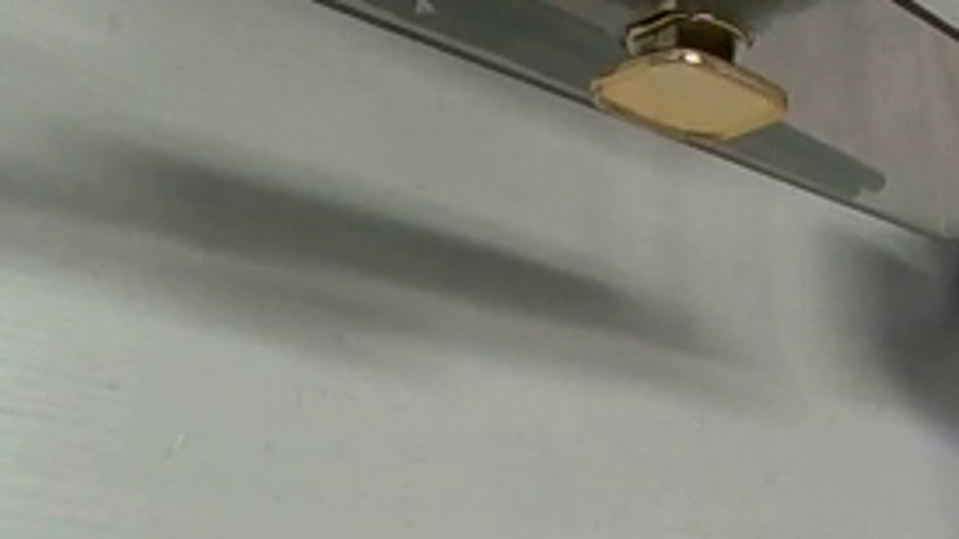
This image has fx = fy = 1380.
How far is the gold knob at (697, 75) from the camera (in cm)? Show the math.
Actual span ≈ 2.3 cm
Opposite edges: (675, 133), (719, 19)
Span in the image = √((719 - 675)² + (133 - 19)²) = 122 px
Depth = focal length · actual span / span in the image = 1380 · 2.3 / 122 = 26.0 cm
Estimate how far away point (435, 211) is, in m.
0.376
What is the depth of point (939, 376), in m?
0.563
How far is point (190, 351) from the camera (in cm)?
31.6
